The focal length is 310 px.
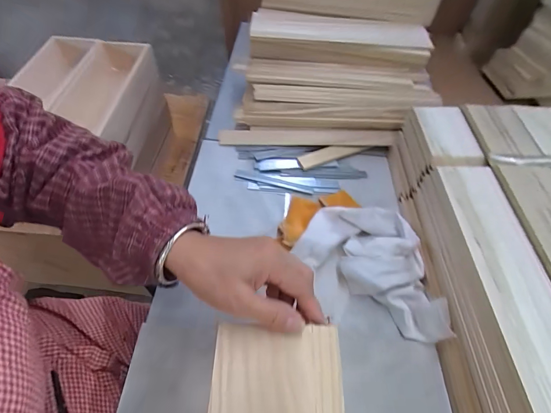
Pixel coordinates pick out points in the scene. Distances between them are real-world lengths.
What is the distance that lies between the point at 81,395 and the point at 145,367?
7.4cm

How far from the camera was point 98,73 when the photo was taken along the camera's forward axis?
707 millimetres

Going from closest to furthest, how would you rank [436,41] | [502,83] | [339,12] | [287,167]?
[287,167], [339,12], [502,83], [436,41]

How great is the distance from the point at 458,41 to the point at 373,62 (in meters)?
0.438

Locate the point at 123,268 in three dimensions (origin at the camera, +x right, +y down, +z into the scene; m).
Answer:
(-0.131, 0.054, 0.271)

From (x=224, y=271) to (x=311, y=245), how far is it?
5.41 inches

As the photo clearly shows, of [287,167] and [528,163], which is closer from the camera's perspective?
[528,163]

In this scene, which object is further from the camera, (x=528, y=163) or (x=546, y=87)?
(x=546, y=87)

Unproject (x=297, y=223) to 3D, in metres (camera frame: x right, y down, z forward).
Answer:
(0.028, 0.022, 0.389)

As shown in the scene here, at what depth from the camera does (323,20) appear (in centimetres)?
51.7

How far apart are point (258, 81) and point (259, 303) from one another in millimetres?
360

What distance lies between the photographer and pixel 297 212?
1.351ft

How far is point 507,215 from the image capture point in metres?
0.300

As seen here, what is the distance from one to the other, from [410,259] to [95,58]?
73.6 centimetres

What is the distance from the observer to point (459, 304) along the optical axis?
288mm

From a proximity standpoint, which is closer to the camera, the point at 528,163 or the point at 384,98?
the point at 528,163

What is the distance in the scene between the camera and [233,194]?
43.8cm

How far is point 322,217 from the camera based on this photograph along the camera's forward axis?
376 mm

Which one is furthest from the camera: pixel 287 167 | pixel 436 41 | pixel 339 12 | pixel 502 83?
pixel 436 41

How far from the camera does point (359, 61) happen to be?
498 millimetres

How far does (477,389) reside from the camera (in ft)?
0.874

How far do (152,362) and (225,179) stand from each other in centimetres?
24.5

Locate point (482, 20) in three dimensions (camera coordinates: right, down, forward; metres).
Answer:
(0.462, -0.415, 0.699)
